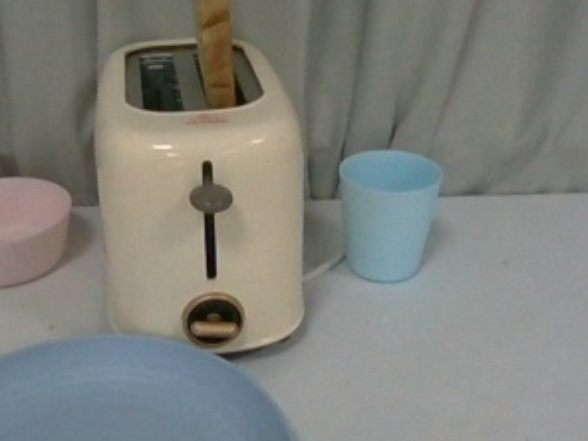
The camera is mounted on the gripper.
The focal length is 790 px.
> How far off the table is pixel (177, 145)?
It's 15.6cm up.
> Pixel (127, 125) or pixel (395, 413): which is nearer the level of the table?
It's pixel (395, 413).
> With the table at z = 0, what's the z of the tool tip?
The tips are 26.5cm up.
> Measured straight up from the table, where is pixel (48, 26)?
It's 17.7cm up.
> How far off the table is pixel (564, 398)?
Its height is 0.0cm.
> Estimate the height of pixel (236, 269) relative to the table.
It's 7.5cm up.
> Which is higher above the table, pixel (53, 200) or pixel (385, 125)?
It's pixel (385, 125).
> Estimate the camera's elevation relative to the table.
The camera is at 33.6cm.
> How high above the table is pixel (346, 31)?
It's 16.3cm up.
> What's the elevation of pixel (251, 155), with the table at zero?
It's 14.7cm up.
